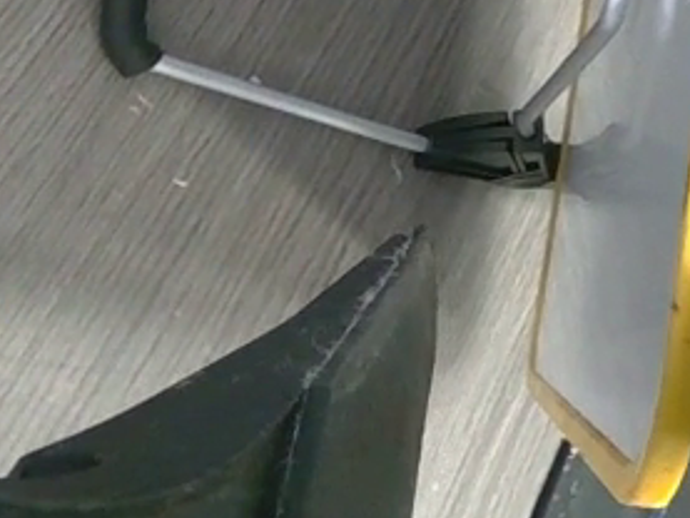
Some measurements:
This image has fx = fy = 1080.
Query: In this image, which is closer: the spot at pixel 531,419 or the spot at pixel 349,100? Answer in a sentence.
Result: Pretty sure it's the spot at pixel 349,100.
Query: Tell me which of the spot at pixel 252,384 and the spot at pixel 377,48 is more distant from the lens. Answer in a sentence.
Result: That's the spot at pixel 377,48.
Query: Camera-to-spot at pixel 205,320 range? Tell me briefly.
Result: Roughly 29.8 centimetres.
